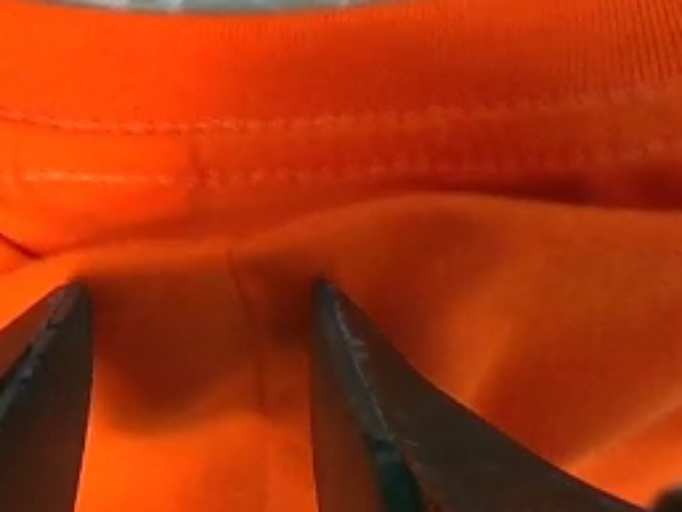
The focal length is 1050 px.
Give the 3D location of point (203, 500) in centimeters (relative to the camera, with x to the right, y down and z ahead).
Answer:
(-2.2, 3.8, 16.5)

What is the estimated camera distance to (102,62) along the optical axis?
0.151 m

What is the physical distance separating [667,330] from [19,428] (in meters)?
0.095

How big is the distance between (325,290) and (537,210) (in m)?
0.032

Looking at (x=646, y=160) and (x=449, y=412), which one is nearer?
(x=449, y=412)

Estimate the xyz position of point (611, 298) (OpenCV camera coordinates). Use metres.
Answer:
(0.038, 0.006, 0.153)

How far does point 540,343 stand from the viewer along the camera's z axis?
15.6 cm

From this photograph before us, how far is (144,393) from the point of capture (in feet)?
0.523

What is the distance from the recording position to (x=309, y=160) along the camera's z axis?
0.502ft

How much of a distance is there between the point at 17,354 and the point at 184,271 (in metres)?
0.043

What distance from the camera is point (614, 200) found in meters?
0.154

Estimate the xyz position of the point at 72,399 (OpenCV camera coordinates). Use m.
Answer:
(-0.034, 0.018, 0.131)

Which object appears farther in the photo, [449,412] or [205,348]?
[205,348]

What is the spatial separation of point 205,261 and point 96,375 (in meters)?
0.025

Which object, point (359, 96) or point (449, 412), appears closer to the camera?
point (449, 412)

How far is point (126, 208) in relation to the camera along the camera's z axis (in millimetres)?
152

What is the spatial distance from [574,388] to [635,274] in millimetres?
19

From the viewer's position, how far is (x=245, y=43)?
152mm

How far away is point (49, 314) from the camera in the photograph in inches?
5.16

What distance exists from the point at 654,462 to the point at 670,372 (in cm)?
2.0

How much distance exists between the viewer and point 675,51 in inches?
5.95
